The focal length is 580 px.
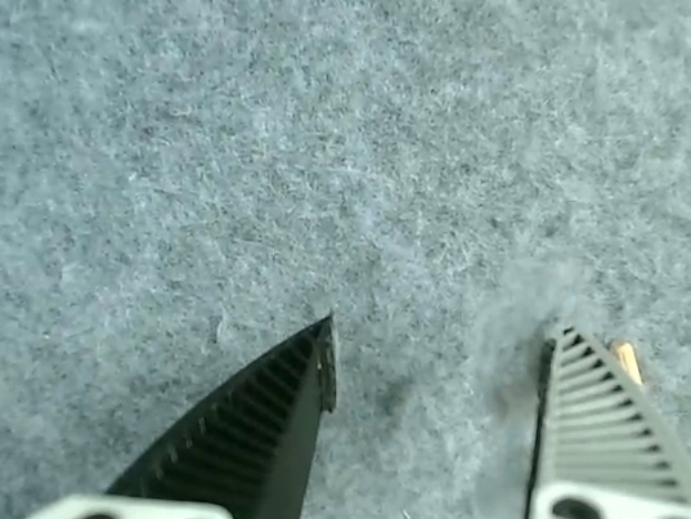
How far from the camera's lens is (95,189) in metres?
0.147

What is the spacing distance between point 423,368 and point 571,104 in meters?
0.078

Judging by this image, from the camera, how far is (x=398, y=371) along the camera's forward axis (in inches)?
6.15

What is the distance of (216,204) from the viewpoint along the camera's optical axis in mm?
148

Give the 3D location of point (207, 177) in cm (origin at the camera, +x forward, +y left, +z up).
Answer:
(14.7, 3.5, 2.1)

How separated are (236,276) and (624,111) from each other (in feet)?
0.354

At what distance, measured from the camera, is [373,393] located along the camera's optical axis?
157mm

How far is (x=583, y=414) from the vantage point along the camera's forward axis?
9.4 cm

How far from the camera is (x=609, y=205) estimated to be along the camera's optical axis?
150 millimetres

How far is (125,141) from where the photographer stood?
5.70 inches

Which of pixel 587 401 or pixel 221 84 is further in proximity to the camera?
pixel 221 84

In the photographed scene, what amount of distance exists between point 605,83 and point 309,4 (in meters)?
0.076

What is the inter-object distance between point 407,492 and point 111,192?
11.2cm

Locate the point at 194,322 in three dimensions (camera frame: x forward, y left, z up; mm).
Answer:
(153, 39, -16)

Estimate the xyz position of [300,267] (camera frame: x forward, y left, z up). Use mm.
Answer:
(151, 12, -2)

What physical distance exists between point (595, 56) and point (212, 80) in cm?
9.5

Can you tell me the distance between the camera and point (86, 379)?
6.13 inches

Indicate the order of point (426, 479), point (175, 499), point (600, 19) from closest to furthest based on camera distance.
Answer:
point (175, 499) → point (600, 19) → point (426, 479)

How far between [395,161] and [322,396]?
0.060 metres

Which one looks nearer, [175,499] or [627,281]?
[175,499]

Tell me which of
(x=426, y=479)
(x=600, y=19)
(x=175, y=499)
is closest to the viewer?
(x=175, y=499)

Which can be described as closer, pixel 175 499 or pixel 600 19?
pixel 175 499

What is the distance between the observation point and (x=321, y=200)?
148 millimetres
